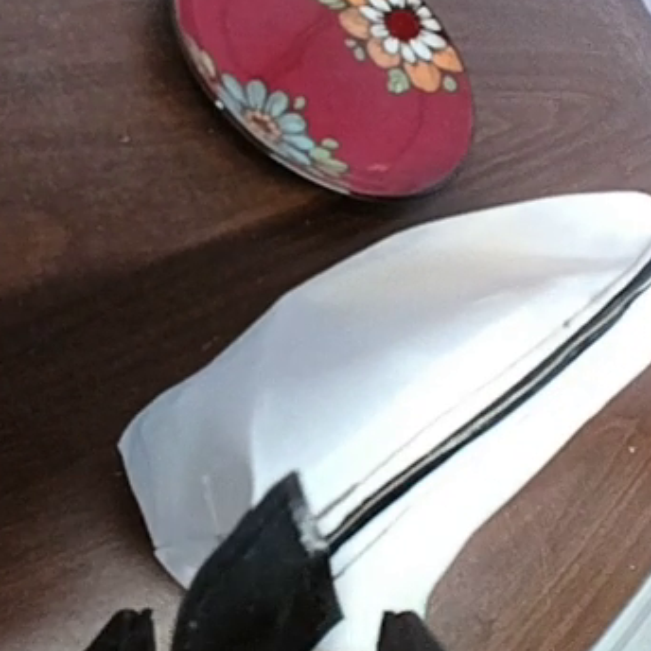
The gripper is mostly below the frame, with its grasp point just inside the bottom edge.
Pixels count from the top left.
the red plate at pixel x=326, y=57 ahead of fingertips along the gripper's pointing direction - 24 centimeters.
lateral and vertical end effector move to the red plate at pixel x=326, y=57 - 3 centimeters to the right, 8 centimeters up.
